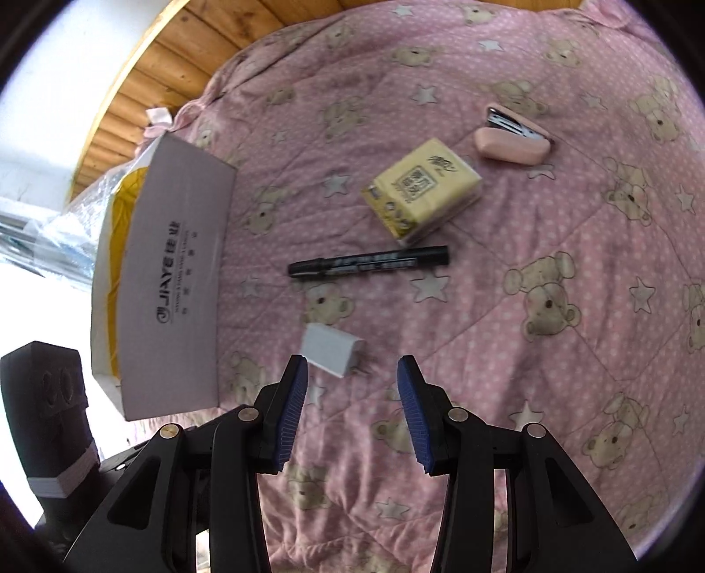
Question: Need depth of point (285, 481) from the camera. Give it in m. Leave out the unit.
Answer: 0.219

Question: Next: point (539, 385) or point (283, 184), which is closer to the camera?
Answer: point (539, 385)

Question: Which object has the greater depth, point (417, 220) or point (429, 434)?
Answer: point (417, 220)

